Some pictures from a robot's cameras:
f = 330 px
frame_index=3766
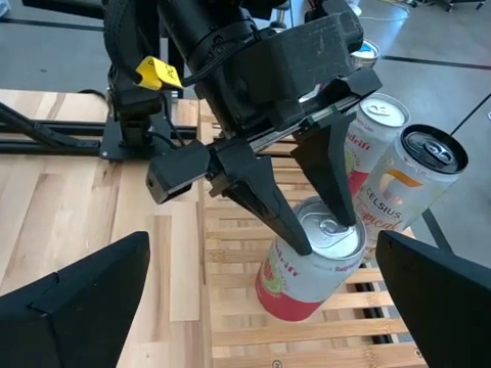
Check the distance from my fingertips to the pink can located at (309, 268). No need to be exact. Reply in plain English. Straight-line range from the fingertips to the pink can located at (309, 268): 13 cm.
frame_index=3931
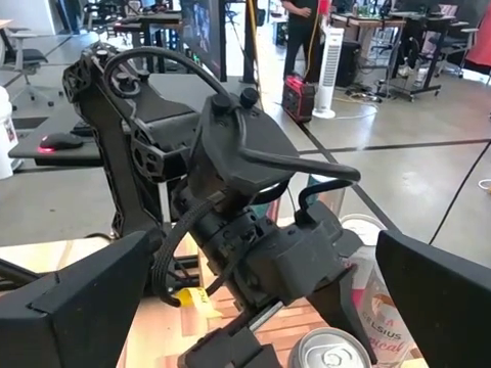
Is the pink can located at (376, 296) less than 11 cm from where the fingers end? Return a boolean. False
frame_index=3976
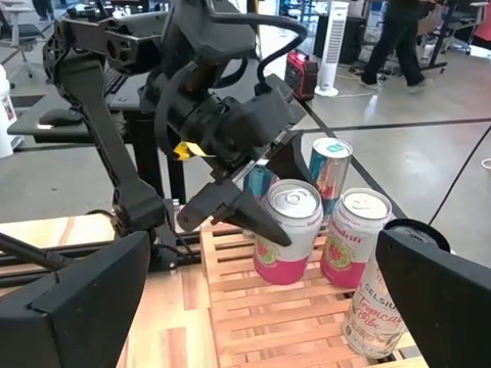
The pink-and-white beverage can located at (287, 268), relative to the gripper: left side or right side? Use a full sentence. Relative to my fingers, the pink-and-white beverage can located at (287, 268) is on my right.
